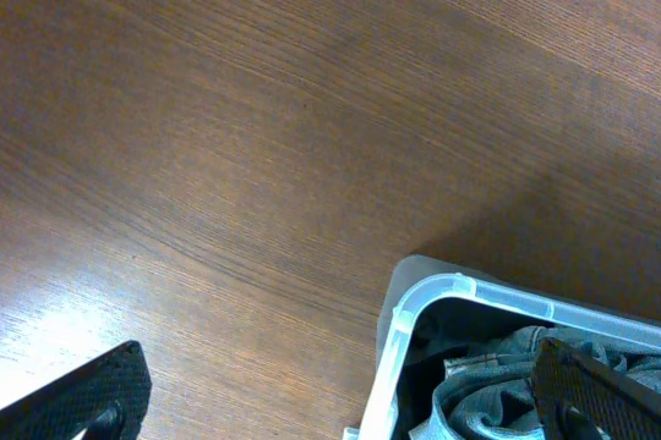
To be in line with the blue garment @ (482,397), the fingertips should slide 7 cm to the right.
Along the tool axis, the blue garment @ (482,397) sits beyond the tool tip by 8 cm.
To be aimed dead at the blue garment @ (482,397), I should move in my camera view down.
